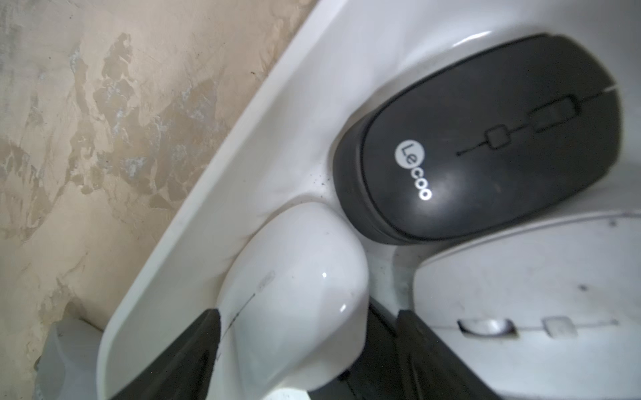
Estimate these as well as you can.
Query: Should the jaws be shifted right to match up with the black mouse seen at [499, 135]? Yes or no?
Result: yes
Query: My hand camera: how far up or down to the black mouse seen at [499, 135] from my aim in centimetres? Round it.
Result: up: 7 centimeters
